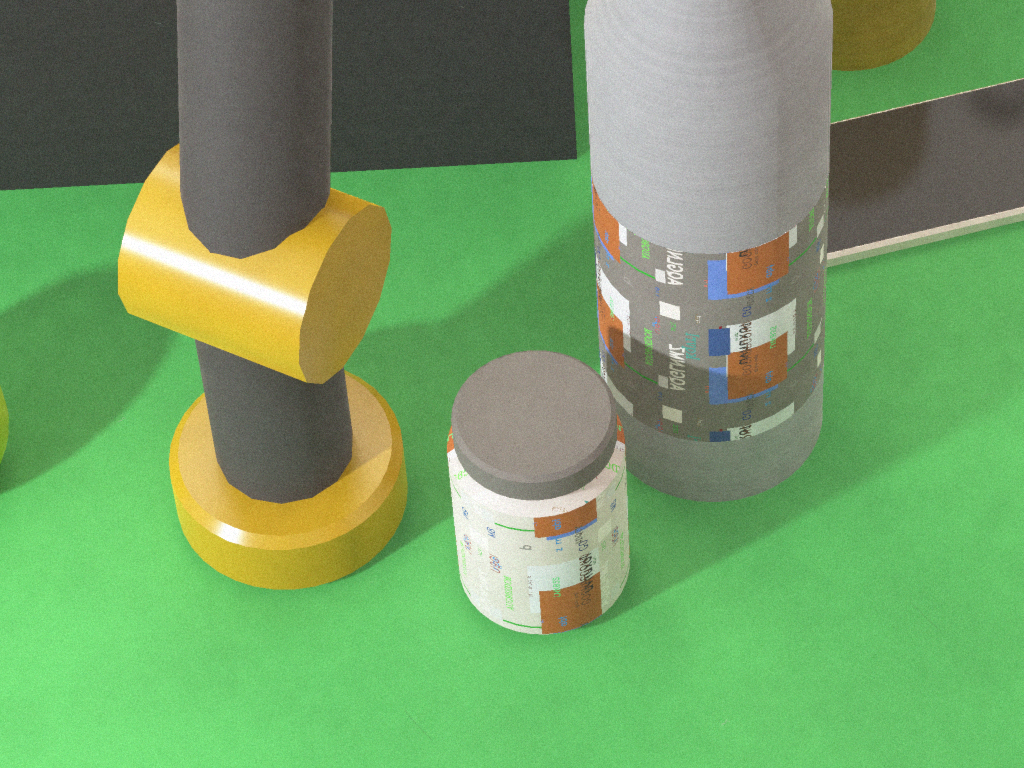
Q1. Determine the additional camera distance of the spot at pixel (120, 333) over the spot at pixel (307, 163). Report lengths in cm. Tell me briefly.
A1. That's about 23 cm.

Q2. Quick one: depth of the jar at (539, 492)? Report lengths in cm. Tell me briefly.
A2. About 143 cm from the camera.

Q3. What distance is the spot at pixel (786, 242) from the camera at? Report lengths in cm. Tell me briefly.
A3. Its depth is about 143 cm.

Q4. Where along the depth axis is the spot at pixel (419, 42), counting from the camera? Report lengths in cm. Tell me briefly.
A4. The camera is 159 cm from the spot at pixel (419, 42).

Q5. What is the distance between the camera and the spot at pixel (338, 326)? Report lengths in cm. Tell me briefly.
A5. That's 143 cm.

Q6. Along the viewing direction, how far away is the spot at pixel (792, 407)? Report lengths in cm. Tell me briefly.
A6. The camera is 151 cm from the spot at pixel (792, 407).

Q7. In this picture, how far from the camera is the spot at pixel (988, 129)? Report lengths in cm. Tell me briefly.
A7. Looks like 164 cm.

